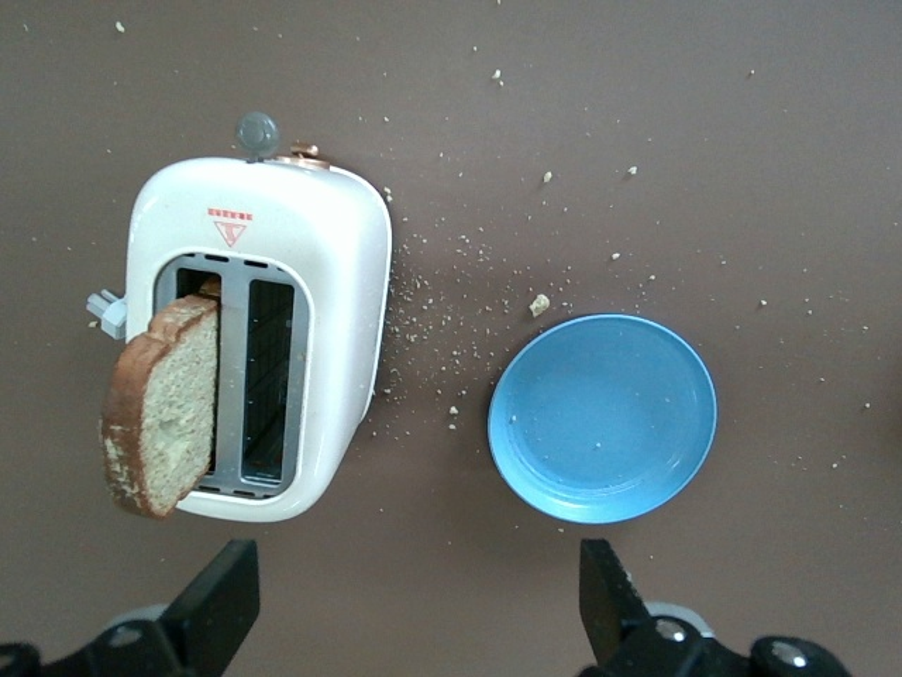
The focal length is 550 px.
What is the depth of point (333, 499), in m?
0.52
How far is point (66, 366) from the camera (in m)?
0.48
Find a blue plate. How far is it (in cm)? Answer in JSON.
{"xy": [602, 415], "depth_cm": 49.0}
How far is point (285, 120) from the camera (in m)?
0.42
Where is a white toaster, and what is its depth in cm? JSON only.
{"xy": [292, 232], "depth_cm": 29.0}
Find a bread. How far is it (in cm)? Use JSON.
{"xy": [158, 422], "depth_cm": 26.5}
